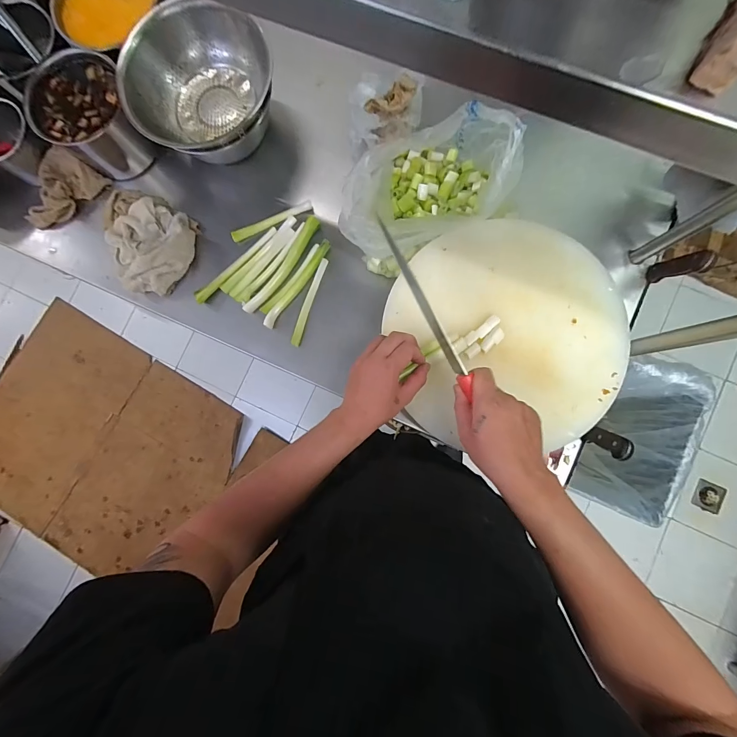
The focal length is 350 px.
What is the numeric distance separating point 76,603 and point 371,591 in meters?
0.247

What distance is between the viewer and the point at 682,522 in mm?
1329

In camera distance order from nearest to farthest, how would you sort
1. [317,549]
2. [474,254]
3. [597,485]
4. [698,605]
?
[317,549] < [474,254] < [597,485] < [698,605]

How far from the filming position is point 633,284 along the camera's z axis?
24.91 inches

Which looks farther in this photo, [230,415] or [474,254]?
[230,415]

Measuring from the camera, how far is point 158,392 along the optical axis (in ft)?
5.071

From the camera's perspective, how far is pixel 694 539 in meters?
1.319

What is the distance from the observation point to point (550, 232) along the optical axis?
531 mm

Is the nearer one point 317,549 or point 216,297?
point 317,549

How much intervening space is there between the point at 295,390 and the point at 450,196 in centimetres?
108.1

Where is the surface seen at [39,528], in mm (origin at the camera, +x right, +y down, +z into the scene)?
(-1479, 721, 1570)

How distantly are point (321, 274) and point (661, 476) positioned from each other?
90.0 cm

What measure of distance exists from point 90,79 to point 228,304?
455mm

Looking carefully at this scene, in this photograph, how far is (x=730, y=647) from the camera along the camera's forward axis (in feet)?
4.272

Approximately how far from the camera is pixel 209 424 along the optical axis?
1514 mm

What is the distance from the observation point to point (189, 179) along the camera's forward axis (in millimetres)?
728

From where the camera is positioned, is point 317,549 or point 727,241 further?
point 727,241

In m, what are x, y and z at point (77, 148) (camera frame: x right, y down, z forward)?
(-0.531, -0.402, 0.639)

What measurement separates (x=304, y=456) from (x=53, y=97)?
785mm

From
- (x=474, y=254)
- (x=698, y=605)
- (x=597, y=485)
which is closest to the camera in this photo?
(x=474, y=254)

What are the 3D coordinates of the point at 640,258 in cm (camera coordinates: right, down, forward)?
(48.5, -19.6, 62.2)

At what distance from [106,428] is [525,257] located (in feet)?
6.007

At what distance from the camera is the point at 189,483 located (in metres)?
1.543
